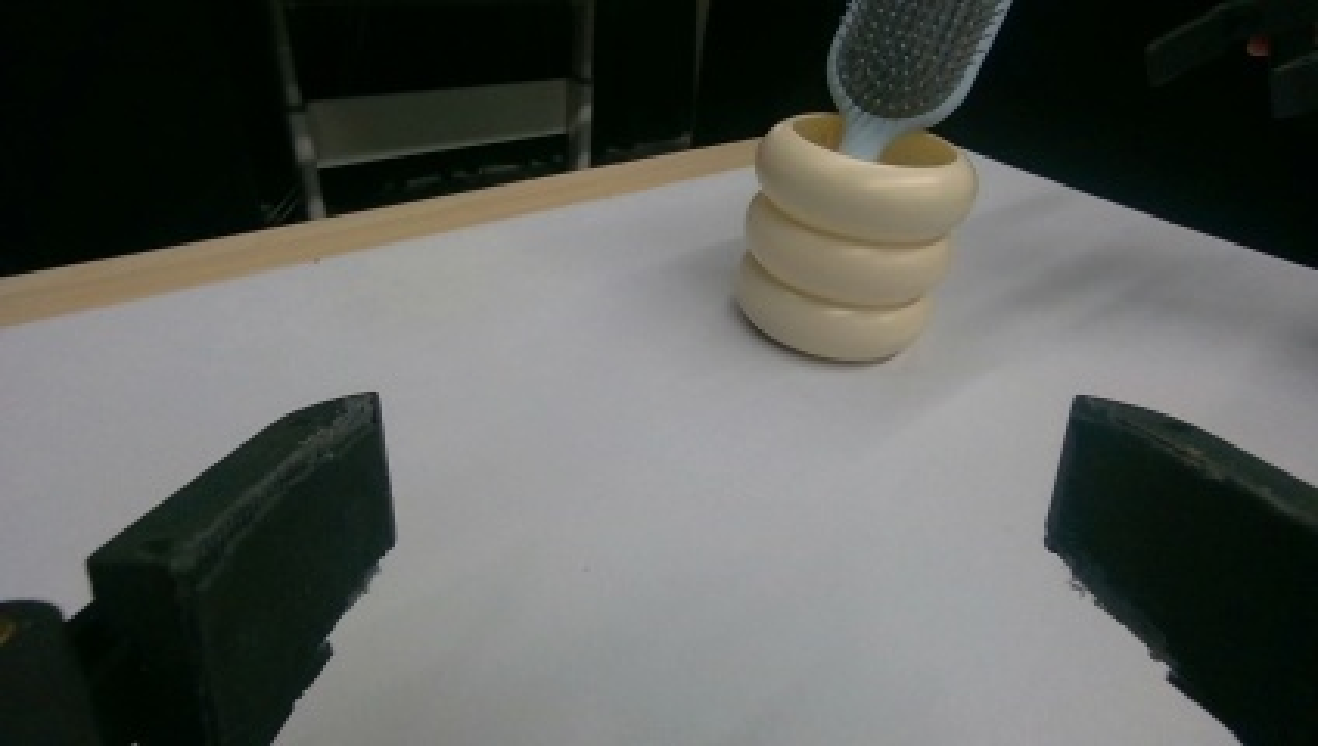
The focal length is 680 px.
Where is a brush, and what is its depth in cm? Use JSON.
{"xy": [909, 51], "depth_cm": 31.2}
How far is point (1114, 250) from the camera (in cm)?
49.9
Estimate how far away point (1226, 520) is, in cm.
6.5
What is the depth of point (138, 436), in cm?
25.3
